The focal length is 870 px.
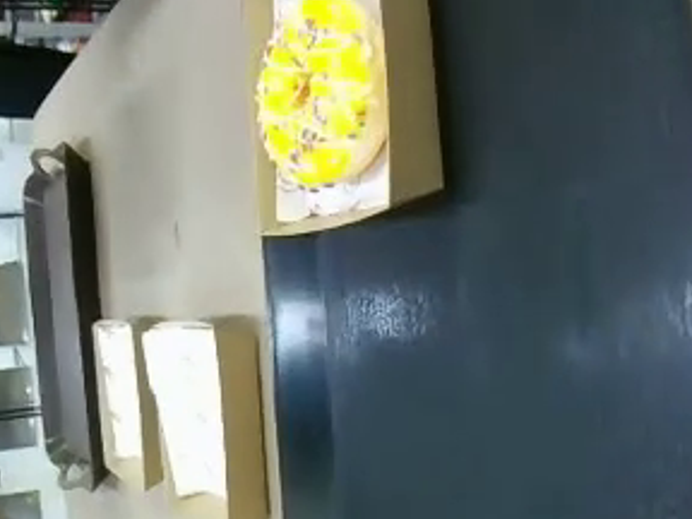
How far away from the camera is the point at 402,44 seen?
35.1 centimetres

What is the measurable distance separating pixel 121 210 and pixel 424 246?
478 millimetres

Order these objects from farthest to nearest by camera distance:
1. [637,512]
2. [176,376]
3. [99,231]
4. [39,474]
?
[39,474]
[99,231]
[176,376]
[637,512]

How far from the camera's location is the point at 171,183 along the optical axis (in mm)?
677

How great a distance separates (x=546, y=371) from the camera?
12.54 inches

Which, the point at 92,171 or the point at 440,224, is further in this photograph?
the point at 92,171

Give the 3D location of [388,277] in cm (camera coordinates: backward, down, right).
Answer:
(-40.7, 0.8, 2.0)

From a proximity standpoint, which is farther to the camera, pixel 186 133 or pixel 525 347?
pixel 186 133

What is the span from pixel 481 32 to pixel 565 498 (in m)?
0.183

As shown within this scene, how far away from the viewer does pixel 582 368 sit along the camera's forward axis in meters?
0.303

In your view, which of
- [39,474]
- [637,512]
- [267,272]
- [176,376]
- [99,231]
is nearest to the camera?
[637,512]

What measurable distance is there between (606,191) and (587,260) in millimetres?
26

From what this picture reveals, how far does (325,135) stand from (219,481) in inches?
11.78

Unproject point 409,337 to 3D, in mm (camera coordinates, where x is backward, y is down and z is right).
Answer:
(-396, 35, 29)

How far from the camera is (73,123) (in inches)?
37.32

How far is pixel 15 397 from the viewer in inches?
166.33

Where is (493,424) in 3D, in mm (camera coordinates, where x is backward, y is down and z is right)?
(-346, 65, 61)

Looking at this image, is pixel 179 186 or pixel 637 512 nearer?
pixel 637 512

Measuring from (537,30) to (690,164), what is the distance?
8.6cm

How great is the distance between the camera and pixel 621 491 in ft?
0.937

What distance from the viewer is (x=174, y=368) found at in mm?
627

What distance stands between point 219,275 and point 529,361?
0.313 meters

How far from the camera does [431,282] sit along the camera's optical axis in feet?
1.242
